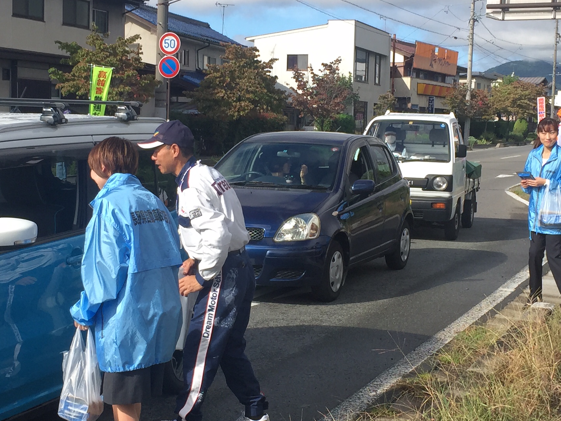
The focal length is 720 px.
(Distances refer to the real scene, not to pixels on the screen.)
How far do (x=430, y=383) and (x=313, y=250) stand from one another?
2670 mm

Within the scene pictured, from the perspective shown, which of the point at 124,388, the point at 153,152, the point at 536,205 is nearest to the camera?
the point at 124,388

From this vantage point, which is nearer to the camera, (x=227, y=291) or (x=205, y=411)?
(x=227, y=291)

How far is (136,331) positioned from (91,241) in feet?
1.52

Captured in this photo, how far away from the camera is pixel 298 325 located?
6823mm

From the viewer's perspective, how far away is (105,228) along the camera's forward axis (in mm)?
3246

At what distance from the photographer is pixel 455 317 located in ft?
23.9

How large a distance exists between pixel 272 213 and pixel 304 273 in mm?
696

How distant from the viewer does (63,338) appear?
3.99 meters

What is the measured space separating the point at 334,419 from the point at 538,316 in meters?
2.15

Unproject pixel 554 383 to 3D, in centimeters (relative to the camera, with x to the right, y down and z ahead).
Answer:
(177, 111, 465)

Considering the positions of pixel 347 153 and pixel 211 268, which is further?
pixel 347 153

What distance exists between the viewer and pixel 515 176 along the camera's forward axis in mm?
27872

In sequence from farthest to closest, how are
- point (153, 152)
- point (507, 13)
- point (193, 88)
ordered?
point (193, 88), point (507, 13), point (153, 152)

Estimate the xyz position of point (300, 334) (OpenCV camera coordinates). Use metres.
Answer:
(0.18, 1.13, 6.54)

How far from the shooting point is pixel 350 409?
474cm

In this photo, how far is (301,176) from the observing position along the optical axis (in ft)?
27.0

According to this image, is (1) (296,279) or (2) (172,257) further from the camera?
(1) (296,279)

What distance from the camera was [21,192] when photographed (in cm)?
414

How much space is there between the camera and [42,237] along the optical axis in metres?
3.99

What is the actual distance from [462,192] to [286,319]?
666 cm

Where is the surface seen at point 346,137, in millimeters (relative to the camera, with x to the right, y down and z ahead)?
(816, -901, 8848)

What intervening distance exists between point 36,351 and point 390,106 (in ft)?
164
